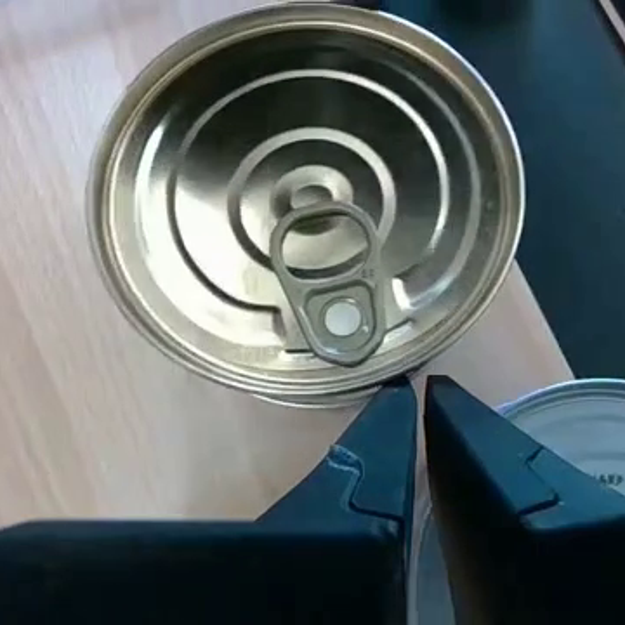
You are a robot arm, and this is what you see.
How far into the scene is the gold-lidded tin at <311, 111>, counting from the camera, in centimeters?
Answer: 12.7 cm
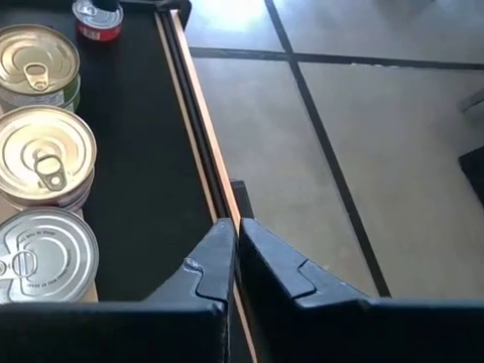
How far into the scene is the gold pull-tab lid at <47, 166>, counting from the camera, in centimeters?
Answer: 26.9 cm
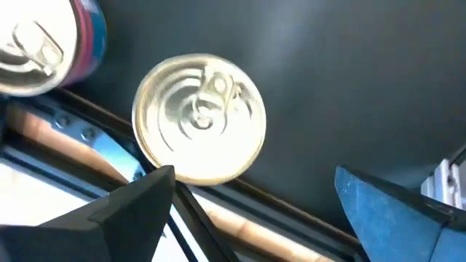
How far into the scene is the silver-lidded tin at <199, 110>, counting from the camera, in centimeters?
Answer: 15.3 cm
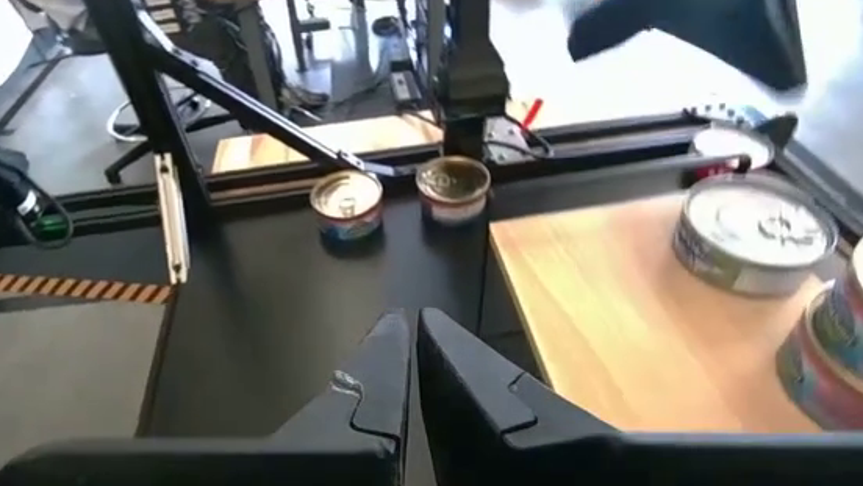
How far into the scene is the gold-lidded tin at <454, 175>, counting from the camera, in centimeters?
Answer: 62.9 cm
